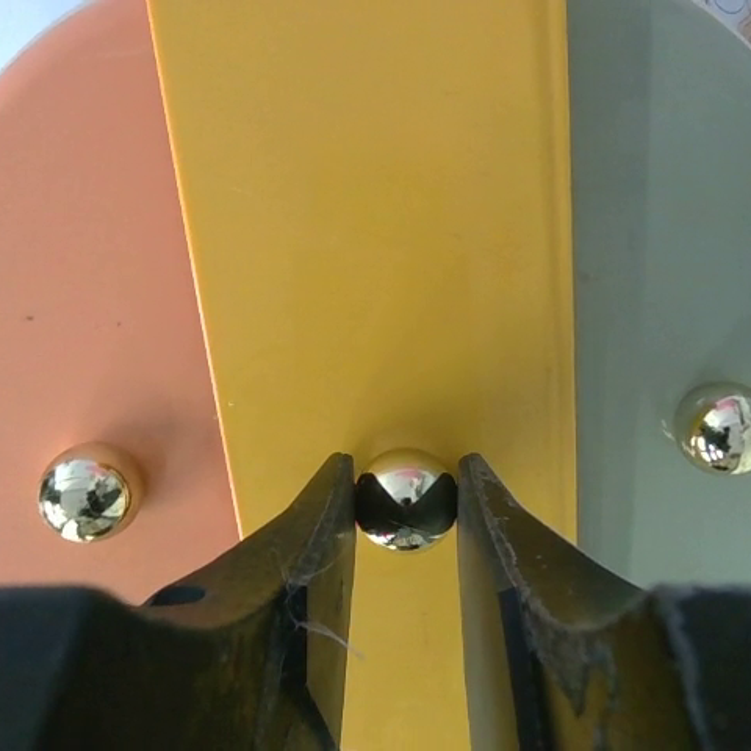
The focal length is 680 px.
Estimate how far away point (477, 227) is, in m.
0.14
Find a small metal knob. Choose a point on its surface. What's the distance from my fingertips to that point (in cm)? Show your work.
Where the fingertips would meet: pixel (407, 466), depth ≈ 14.9 cm
Small metal knob: pixel (725, 426), depth ≈ 15.9 cm
Ahead = object depth - fingertip depth = 15.9 - 14.9 = 1.0 cm
Right of the fingertips ≈ 7.5 cm
Down from the fingertips ≈ -0.8 cm
Straight-line distance = √(ahead² + right² + down²) = √(1.0² + 7.5² + (-0.8)²) = 7.6 cm
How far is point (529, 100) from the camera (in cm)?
13.5
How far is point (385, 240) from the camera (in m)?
0.14
